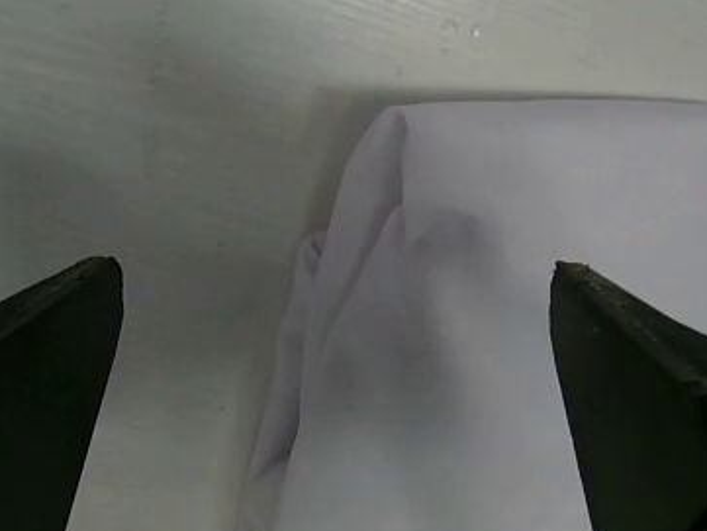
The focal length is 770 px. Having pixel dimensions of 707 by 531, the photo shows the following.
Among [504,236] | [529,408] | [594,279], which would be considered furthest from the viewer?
[529,408]

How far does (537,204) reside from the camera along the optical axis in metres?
0.230

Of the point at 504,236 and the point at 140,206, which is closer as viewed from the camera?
the point at 140,206

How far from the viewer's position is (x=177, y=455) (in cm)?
24.2

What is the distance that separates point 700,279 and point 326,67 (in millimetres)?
145

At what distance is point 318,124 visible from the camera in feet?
0.680

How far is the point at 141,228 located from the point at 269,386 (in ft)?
0.209

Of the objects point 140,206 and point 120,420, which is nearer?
point 140,206

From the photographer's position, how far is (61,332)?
123mm

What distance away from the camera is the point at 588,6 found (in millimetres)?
208

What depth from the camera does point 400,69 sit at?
205 millimetres

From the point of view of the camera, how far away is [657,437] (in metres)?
0.097

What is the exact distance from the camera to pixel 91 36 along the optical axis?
7.32 inches

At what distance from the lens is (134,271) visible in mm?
214

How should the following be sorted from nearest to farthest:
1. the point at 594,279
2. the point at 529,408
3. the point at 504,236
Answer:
the point at 594,279, the point at 504,236, the point at 529,408

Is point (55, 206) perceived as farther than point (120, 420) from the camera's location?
No

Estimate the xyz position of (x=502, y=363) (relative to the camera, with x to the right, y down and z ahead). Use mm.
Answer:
(48, 31, 251)

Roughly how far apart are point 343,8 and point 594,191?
95 mm

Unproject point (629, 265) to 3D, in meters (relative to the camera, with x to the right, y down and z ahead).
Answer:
(0.088, 0.000, 0.246)

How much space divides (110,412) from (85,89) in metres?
0.096

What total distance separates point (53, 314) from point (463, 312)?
5.71 inches

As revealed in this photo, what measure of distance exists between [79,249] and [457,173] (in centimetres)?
10.7

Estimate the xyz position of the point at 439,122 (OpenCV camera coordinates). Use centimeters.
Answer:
(2.4, -4.0, 21.4)
